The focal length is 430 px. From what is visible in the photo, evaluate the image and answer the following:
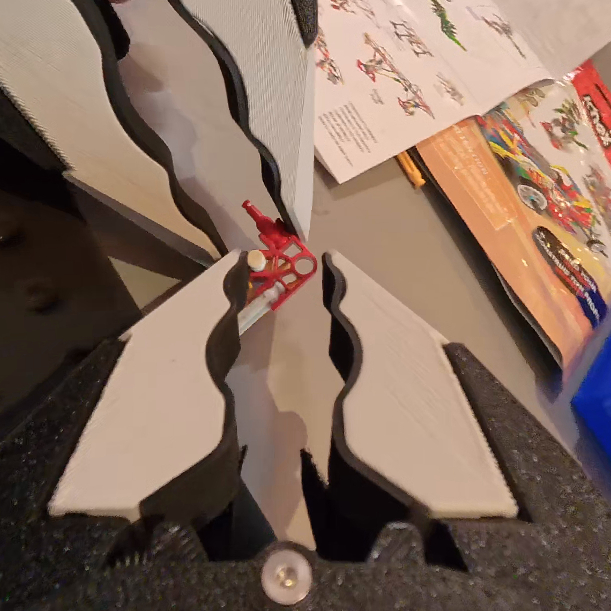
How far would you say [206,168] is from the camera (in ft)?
0.602

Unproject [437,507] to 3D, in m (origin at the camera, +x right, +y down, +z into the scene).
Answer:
(0.019, 0.029, 0.064)

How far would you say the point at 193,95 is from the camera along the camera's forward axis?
0.632 ft

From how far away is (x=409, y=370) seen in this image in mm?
89

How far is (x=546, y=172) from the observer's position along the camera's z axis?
321mm

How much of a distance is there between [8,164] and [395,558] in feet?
0.473

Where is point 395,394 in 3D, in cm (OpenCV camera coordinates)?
(1.7, 1.7, 8.3)

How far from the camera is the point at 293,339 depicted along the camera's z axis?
17.8 centimetres

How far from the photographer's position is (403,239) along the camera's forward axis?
230 millimetres

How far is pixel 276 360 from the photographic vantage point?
0.559 ft

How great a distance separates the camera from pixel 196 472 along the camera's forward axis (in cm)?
6.7

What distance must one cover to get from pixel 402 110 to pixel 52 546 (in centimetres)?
24.7

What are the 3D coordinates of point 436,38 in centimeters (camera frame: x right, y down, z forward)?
(8.6, -17.7, 28.8)

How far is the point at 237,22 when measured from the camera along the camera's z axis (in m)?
0.102
